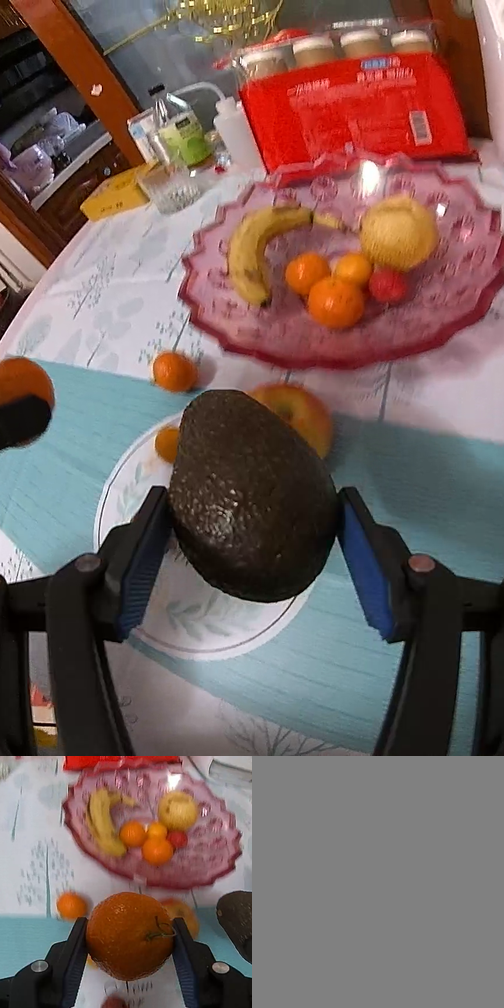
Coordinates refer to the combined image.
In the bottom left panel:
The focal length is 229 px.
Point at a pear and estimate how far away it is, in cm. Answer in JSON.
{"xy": [178, 810], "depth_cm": 33.9}
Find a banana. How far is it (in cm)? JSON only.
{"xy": [104, 822], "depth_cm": 30.6}
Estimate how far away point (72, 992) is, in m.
0.076
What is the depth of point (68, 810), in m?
0.299
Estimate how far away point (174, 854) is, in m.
0.371
